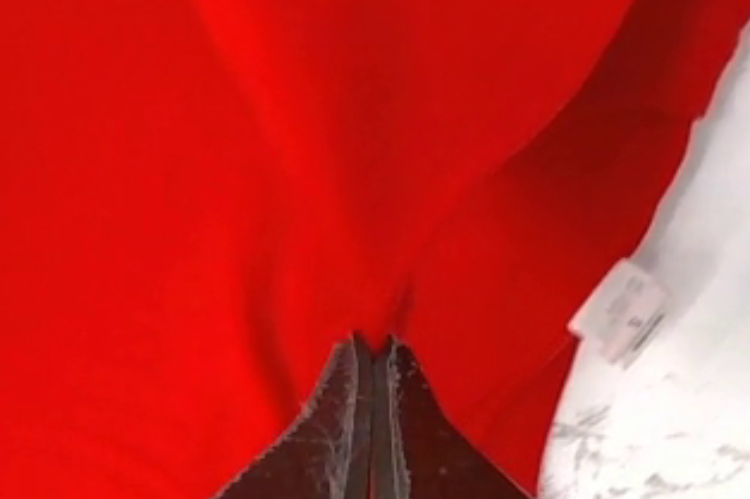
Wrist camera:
Question: The red cloth — depth?
(A) 0.294 m
(B) 0.149 m
(C) 0.579 m
Answer: A

Question: Grasp planning: width of the small white fabric care label?
Answer: 0.020 m

Question: Please report the distance between the lens and the small white fabric care label.
(A) 0.177 m
(B) 0.269 m
Answer: B

